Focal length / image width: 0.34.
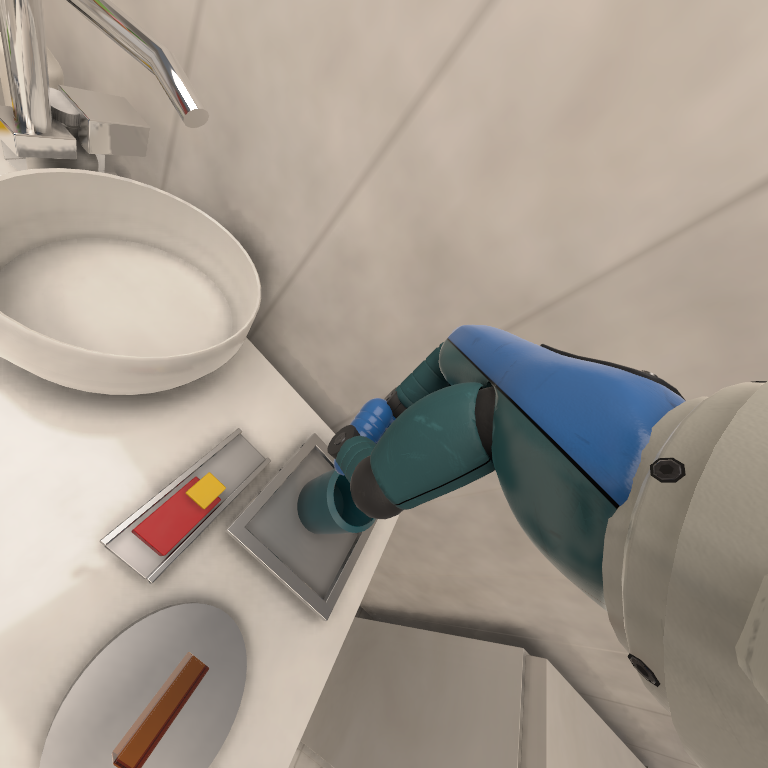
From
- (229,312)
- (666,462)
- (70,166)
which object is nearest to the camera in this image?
(666,462)

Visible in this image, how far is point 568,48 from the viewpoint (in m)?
0.283

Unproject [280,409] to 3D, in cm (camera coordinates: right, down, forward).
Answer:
(-21.8, 5.4, 61.8)

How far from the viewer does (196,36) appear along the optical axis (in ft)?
1.354

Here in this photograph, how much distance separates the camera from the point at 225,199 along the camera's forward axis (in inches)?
20.99

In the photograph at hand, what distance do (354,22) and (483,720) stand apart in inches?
54.76

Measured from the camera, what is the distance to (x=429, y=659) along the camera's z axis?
979 millimetres

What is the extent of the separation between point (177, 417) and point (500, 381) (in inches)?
21.91

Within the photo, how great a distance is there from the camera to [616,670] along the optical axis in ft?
2.640

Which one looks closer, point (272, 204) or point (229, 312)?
point (272, 204)

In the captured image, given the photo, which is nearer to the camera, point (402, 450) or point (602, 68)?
point (402, 450)

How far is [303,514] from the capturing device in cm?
52.4

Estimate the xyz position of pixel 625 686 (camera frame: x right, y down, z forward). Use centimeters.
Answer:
(68.0, 85.2, 82.8)

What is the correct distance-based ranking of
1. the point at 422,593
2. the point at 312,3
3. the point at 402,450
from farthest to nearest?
the point at 422,593
the point at 312,3
the point at 402,450

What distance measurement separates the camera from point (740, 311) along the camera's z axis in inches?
12.98

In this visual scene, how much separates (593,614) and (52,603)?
1.019 meters

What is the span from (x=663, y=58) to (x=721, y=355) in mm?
317

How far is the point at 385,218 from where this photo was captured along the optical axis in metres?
0.435

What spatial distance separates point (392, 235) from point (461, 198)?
0.109 m

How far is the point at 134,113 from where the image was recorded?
429 mm

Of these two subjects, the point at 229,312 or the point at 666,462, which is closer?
the point at 666,462

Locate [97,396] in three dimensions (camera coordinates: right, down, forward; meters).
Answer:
(-0.421, 0.018, 0.432)

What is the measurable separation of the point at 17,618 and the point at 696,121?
2.781 feet
